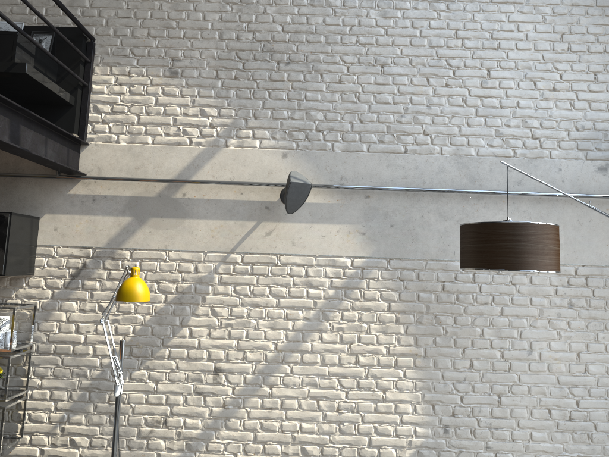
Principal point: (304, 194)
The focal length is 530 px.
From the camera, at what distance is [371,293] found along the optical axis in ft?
12.5

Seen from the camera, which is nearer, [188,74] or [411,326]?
[411,326]

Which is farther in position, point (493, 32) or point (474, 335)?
point (493, 32)

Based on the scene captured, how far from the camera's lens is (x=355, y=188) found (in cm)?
388

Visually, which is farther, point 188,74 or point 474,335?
point 188,74

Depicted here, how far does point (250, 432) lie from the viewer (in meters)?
3.71

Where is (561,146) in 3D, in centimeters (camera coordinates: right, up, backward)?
(194, 36, -397)

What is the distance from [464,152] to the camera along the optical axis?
13.0 feet

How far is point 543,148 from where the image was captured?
13.0 feet

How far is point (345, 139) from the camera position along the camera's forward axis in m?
3.97

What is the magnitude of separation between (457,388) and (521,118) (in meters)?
2.06

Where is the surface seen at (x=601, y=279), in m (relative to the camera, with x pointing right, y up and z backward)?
(2.17, -0.62, -3.84)

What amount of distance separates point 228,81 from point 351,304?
192cm

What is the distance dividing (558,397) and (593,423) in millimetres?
294

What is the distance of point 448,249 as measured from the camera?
3868 mm

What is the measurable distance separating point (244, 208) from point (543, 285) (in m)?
2.26

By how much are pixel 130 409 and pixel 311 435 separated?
129cm

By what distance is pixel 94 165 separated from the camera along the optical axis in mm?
3949

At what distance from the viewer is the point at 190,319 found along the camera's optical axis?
150 inches

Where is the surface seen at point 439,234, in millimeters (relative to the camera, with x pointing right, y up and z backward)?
(994, -294, -3884)

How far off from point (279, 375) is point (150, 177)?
1.73m
